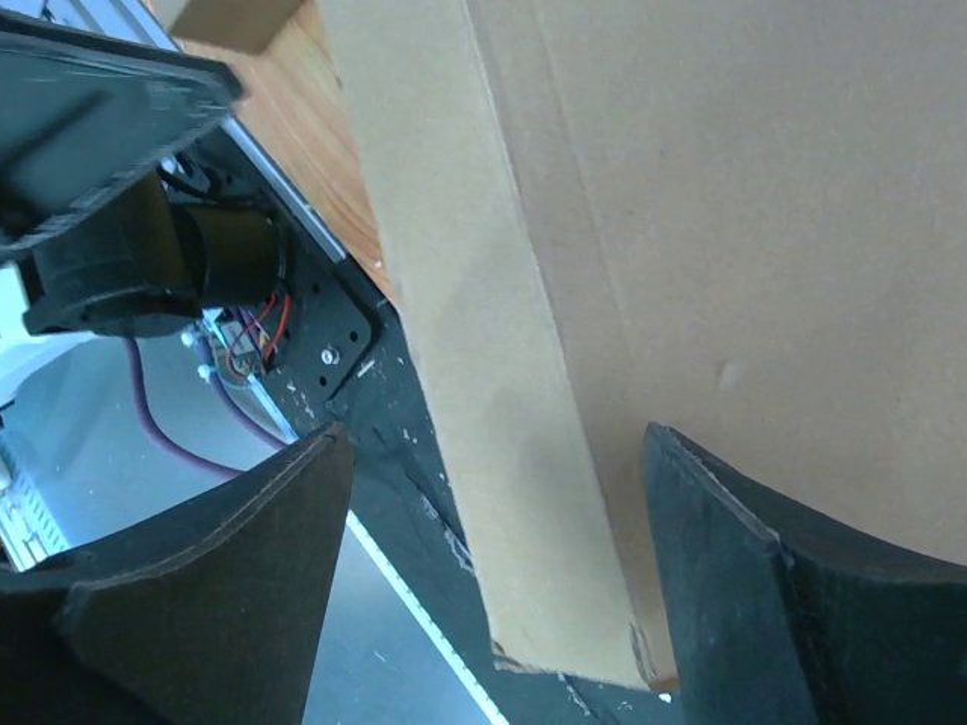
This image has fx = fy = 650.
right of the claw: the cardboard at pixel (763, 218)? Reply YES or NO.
YES
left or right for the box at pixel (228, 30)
left
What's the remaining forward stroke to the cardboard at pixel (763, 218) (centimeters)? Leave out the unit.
5.9
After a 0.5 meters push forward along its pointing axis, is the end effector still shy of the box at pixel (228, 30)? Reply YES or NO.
NO
